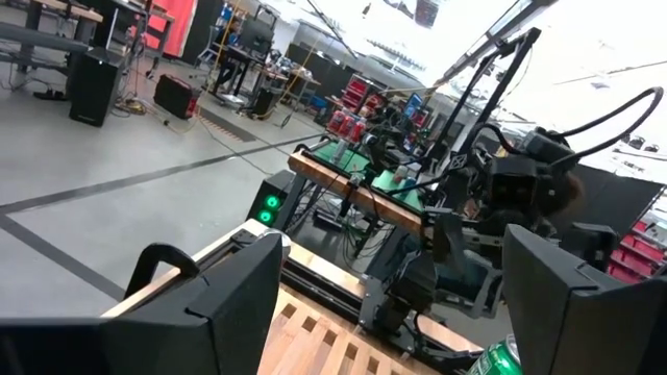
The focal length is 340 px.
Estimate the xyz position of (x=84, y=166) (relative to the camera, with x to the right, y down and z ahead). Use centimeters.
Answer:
(-171.7, -16.6, 228.9)

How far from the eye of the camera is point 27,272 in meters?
1.404

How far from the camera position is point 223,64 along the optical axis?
5279mm

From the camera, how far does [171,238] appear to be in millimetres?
2048

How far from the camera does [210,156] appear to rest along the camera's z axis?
3.438 m

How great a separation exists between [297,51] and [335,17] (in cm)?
80.0

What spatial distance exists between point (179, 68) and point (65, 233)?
4.377 meters

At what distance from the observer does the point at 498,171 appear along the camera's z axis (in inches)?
14.30

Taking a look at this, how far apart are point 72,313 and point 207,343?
170.6 cm

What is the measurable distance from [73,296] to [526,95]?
17.438ft

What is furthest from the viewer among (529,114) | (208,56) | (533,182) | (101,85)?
(208,56)

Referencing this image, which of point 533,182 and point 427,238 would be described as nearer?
point 533,182

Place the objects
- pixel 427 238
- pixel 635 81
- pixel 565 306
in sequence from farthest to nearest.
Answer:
1. pixel 635 81
2. pixel 427 238
3. pixel 565 306

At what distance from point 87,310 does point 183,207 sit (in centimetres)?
110.3

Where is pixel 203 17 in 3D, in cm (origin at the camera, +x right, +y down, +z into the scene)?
(-207.3, -272.4, 526.6)

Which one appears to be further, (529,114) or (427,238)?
(529,114)

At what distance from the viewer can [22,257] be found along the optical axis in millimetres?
1451

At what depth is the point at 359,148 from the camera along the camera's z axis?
80.90 inches

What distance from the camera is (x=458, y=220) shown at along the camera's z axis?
371 mm

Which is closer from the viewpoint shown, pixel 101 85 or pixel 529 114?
pixel 101 85

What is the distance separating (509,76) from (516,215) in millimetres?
1460

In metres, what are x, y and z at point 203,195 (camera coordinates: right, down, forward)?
(-1.052, 0.040, 2.689)

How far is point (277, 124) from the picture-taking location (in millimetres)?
5896
